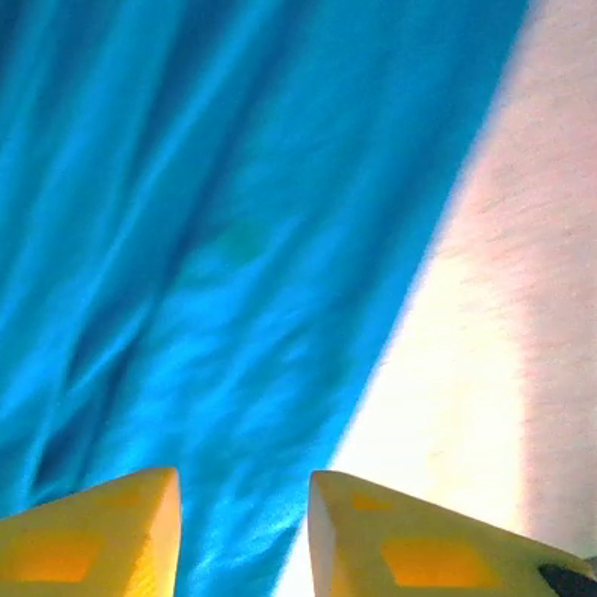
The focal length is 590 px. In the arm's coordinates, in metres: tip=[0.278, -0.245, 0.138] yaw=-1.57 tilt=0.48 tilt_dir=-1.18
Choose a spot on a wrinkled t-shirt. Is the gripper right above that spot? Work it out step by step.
Wrinkled t-shirt: at (175, 228)
Going straight down, the gripper lands at: (84, 288)
Gap right in the image ≈ 0.033 m
Gap up in the image ≈ 0.018 m
Image right, in the arm's axes = (cos(yaw), sin(yaw)) = (cos(-1.57), sin(-1.57)) = (0.001, -1.000)
Image up, in the arm's axes = (-sin(yaw), cos(yaw)) = (1.000, 0.001)
Move = gap right × image right + gap up × image up = 0.033 × (0.001, -1.000) + 0.018 × (1.000, 0.001) = (0.018, -0.033) m
Goal = tip + move = (0.278, -0.245) + (0.018, -0.033) = (0.296, -0.278) m
Length of the move = √(0.018² + (-0.033)²) = 0.038 m
Lined up (within 0.02 m)? 0.038 ≥ 0.02, so no
